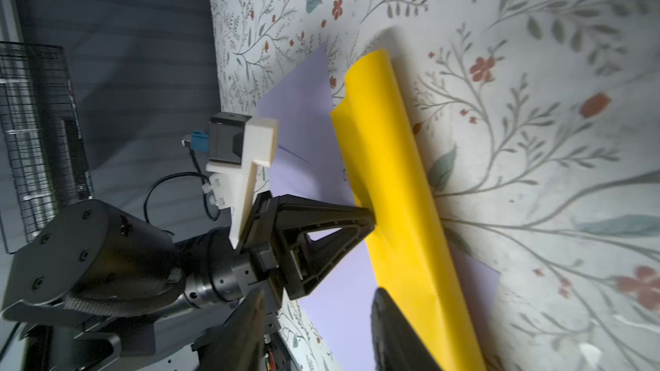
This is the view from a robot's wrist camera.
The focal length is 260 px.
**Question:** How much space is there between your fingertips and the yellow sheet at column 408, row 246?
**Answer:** 9.1 centimeters

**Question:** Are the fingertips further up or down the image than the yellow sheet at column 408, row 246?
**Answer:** down

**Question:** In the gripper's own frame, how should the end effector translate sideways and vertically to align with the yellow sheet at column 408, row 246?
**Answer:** 5.6 centimeters right; 3.6 centimeters down

